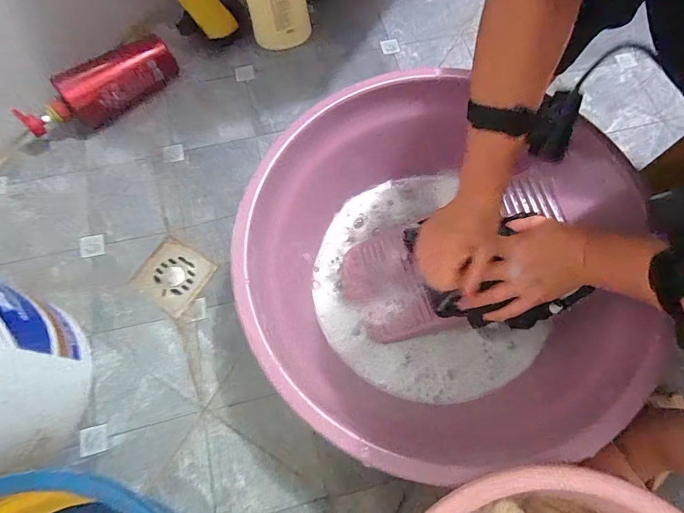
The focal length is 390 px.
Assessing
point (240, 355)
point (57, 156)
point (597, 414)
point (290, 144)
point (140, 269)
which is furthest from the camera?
point (57, 156)

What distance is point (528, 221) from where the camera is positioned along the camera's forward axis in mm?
450

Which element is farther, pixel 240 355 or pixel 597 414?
pixel 240 355

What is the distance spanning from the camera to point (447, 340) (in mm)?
534

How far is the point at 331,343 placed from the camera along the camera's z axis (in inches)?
21.13

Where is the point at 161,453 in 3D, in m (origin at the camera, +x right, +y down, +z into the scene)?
(-0.238, 0.262, 0.532)

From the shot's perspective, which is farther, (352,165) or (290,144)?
(352,165)

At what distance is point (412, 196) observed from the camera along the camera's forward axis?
2.029ft

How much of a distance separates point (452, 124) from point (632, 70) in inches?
16.81

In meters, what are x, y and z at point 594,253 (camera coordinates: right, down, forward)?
(0.267, -0.003, 0.399)

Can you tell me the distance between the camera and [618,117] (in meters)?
0.683

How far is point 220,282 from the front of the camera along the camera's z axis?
620mm

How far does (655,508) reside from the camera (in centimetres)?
33.2

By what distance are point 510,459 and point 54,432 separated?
562 millimetres

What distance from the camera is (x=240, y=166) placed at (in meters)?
0.677

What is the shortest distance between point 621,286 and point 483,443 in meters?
0.216

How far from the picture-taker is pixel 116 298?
620 millimetres

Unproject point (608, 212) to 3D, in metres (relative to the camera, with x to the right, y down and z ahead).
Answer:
(0.322, -0.053, 0.457)

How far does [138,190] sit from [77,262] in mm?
147

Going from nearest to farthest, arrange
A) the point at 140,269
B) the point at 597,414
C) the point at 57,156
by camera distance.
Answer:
1. the point at 597,414
2. the point at 140,269
3. the point at 57,156

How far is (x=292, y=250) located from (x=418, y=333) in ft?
0.675

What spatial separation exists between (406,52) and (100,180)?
60.4cm

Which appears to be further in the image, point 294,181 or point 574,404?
point 294,181
